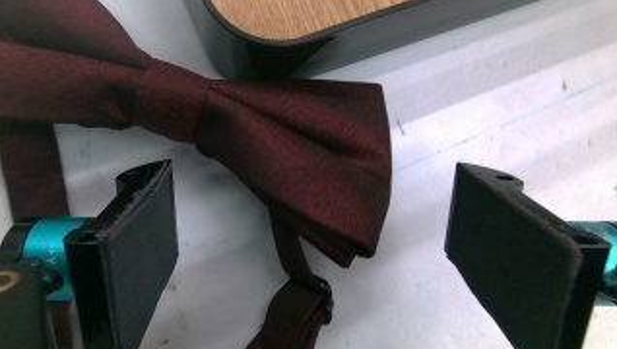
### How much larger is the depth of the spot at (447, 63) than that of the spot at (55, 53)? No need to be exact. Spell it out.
Fifty-two millimetres

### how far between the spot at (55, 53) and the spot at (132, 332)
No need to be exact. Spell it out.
Sixty-eight millimetres

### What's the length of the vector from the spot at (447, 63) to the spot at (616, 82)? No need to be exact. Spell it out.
Sixty-six millimetres

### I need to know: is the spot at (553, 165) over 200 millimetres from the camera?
No

